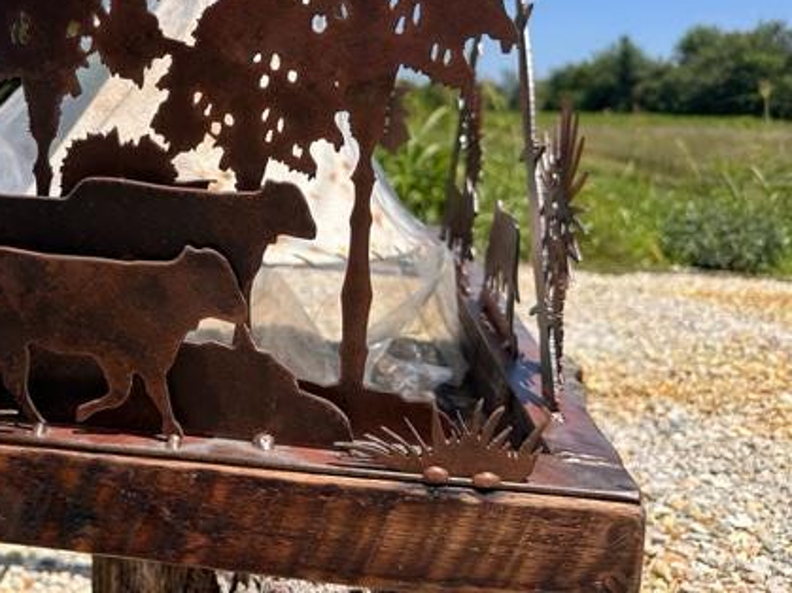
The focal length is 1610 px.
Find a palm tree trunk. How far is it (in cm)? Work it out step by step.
Location: (358, 250)
Edge pixels: (350, 386), (369, 99)
Size in pixels = sqrt((369 - 350)^2 + (386 - 99)^2) = 288 px
Physical size: about 19.4 cm
Distance = focal length * physical size / size in pixels = 1610 * 19.4 / 288 = 108.5 cm
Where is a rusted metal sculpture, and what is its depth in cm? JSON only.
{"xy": [348, 8], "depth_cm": 106.2}
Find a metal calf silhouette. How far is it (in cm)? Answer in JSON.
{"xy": [110, 223], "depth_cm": 107.9}
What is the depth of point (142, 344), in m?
1.059
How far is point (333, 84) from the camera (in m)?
1.075
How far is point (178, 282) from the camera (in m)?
1.049
